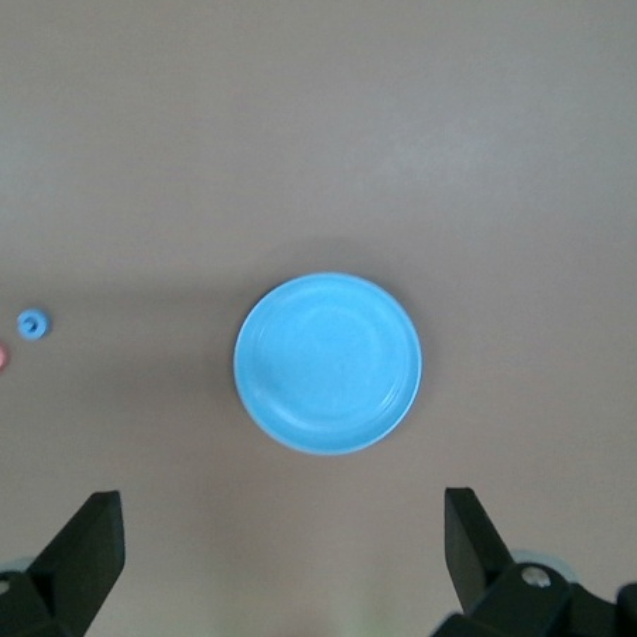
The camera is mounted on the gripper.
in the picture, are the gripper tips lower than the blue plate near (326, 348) Yes.
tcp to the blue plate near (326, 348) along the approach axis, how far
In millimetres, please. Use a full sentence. The forward distance from the fingertips along the approach axis to the blue plate near (326, 348) is 430 mm.
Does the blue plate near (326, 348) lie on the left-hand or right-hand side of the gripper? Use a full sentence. For alignment with the blue plate near (326, 348), the direction of travel is right.
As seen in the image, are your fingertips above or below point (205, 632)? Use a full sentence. In the image, the fingertips are above point (205, 632).
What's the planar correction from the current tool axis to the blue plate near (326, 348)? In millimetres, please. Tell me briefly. Move the gripper 23 mm right and 42 mm down.
